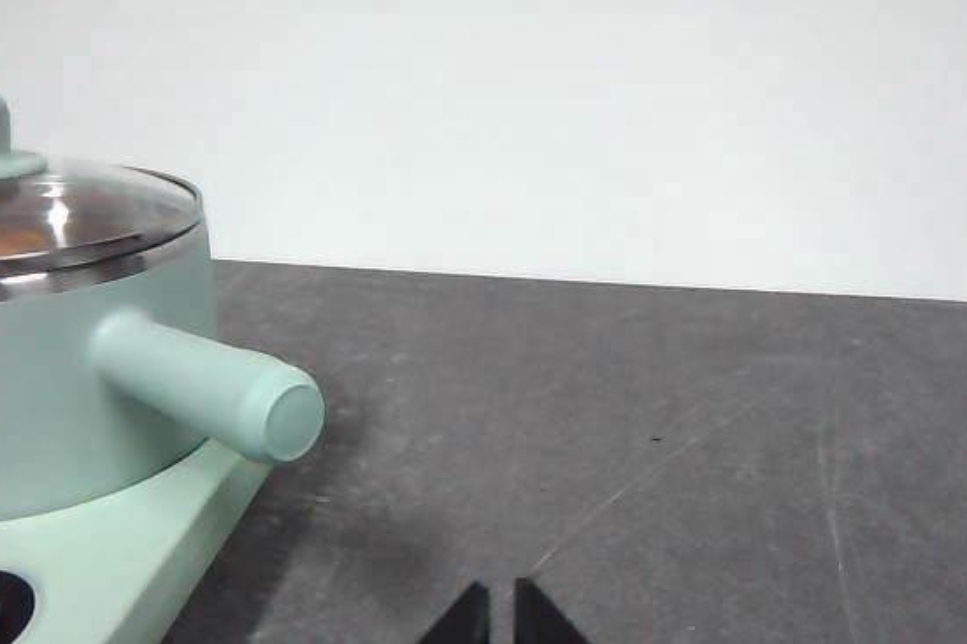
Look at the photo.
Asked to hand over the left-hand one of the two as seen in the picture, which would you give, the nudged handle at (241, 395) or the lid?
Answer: the lid
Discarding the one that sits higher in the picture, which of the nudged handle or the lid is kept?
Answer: the nudged handle
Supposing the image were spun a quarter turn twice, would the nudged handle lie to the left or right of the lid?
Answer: left
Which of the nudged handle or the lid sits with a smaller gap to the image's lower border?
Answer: the nudged handle
